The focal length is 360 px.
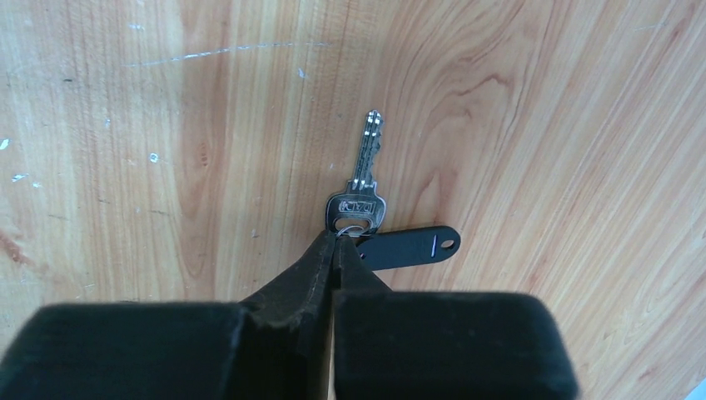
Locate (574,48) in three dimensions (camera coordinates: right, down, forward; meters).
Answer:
(0.087, -0.058, 0.137)

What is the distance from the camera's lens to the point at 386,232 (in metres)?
0.156

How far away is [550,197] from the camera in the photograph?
17.2 centimetres

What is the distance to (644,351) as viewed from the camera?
0.899 feet

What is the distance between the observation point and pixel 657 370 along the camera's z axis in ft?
0.970

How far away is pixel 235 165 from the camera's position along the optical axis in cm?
12.7

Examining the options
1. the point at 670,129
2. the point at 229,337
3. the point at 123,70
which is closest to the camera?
the point at 229,337

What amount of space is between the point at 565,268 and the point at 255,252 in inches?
6.75

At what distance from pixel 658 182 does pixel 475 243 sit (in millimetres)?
106

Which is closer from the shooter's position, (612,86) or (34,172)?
(34,172)

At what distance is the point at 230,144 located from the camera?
0.403 feet

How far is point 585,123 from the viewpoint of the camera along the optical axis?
0.510ft

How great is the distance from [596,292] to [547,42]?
0.546 ft

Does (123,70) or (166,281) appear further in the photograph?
(166,281)

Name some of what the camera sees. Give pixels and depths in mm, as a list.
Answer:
- flat black tag (410, 247): 161 mm
- silver key (360, 201): 145 mm

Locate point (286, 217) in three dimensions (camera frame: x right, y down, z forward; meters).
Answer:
(-0.025, 0.008, 0.142)

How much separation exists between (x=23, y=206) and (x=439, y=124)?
147mm

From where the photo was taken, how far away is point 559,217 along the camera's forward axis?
180 mm
